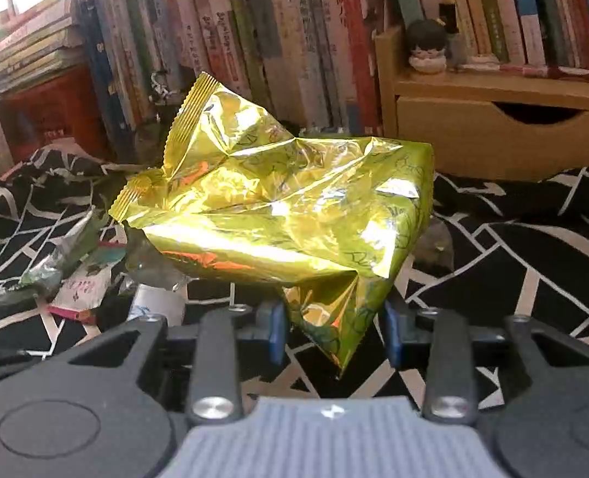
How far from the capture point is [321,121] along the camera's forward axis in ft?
1.319

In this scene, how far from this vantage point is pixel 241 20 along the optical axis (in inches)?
14.38

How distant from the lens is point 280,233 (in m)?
0.136

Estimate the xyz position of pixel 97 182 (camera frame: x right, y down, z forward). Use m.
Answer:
(-0.226, -0.058, 0.425)

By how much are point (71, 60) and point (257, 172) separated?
41.4 cm

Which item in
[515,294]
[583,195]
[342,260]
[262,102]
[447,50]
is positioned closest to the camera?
[342,260]

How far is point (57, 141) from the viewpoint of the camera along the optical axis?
0.491 metres

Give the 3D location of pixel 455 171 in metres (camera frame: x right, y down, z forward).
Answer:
(0.137, -0.056, 0.325)

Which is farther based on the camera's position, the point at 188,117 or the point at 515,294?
the point at 515,294

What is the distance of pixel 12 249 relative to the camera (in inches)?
15.28

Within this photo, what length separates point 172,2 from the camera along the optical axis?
0.368 metres

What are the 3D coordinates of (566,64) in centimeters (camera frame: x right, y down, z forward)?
(24.3, -15.2, 28.1)

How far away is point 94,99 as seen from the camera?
0.459 meters

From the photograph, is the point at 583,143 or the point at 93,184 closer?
the point at 583,143

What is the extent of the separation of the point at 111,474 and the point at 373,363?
19.2cm

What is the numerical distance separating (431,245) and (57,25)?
49.5cm

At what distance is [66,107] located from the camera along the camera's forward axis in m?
0.464

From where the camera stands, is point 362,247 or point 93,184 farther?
point 93,184

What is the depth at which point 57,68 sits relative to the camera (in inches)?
16.32

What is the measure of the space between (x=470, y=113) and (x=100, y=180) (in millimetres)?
387

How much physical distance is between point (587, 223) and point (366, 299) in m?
0.232

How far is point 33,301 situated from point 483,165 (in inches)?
16.14

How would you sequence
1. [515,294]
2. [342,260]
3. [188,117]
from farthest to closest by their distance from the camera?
1. [515,294]
2. [188,117]
3. [342,260]
